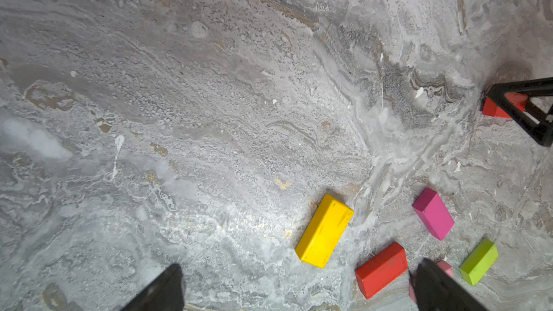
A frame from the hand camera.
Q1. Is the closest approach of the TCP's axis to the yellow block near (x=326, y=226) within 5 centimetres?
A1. No

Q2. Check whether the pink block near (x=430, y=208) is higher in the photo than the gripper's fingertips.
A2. Yes.

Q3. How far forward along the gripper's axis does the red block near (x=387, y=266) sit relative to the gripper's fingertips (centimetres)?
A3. Something like 11.2 centimetres.

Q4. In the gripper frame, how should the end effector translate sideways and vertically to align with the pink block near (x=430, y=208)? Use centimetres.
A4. Go 14.6 centimetres to the right and 10.6 centimetres down.

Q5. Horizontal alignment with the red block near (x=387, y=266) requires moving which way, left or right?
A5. It's right for the red block near (x=387, y=266).

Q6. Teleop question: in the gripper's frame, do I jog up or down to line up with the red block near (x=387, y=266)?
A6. In the gripper's own frame, the vertical direction toward the red block near (x=387, y=266) is down.

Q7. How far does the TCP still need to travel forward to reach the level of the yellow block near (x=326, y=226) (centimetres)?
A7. The yellow block near (x=326, y=226) is 9.9 centimetres ahead.

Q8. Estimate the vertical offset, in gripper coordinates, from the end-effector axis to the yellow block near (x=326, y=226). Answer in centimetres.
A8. Shift 8.2 centimetres down.

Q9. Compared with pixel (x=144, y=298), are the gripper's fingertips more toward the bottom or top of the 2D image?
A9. The gripper's fingertips are closer to the top edge than pixel (x=144, y=298).

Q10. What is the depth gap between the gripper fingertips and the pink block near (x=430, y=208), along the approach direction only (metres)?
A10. It's 0.145 metres.

